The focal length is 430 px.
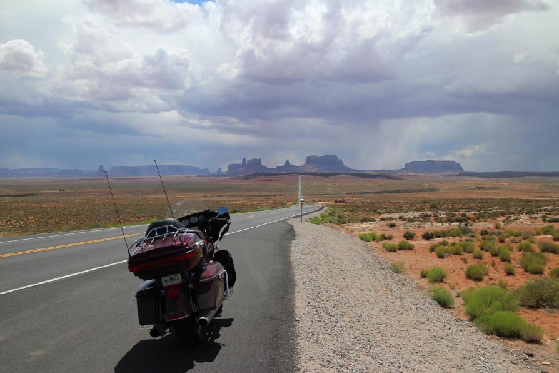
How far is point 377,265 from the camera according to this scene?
1492cm

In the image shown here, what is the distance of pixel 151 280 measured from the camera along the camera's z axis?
215 inches

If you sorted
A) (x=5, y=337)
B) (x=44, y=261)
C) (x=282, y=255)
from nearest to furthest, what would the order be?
1. (x=5, y=337)
2. (x=44, y=261)
3. (x=282, y=255)

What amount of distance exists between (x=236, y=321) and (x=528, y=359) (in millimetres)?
4844

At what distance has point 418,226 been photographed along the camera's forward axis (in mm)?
35390

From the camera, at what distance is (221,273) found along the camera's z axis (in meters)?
5.75

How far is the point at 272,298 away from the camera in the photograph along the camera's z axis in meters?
7.99

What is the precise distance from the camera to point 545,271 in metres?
16.0

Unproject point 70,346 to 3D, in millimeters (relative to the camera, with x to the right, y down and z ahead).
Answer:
(-2583, 1974, 5351)

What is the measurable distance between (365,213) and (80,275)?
4685cm

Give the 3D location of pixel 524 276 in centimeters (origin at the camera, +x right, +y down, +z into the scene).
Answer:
(877, 321, 1550)

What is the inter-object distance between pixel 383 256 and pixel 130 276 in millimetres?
12517

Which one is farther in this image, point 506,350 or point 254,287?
point 254,287

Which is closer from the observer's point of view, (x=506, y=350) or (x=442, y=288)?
(x=506, y=350)

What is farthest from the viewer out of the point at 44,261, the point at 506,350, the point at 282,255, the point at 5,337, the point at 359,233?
the point at 359,233

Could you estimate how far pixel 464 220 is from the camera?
38.9 meters

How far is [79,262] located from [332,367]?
29.0 ft

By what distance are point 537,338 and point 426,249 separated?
1416 centimetres

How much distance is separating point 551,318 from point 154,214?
151 feet

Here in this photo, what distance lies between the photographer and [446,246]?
22230 mm

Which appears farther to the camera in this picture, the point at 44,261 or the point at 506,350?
the point at 44,261

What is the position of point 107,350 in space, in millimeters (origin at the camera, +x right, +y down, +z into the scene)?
(-2081, 1992, 5254)

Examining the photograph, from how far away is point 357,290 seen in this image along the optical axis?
9682 mm
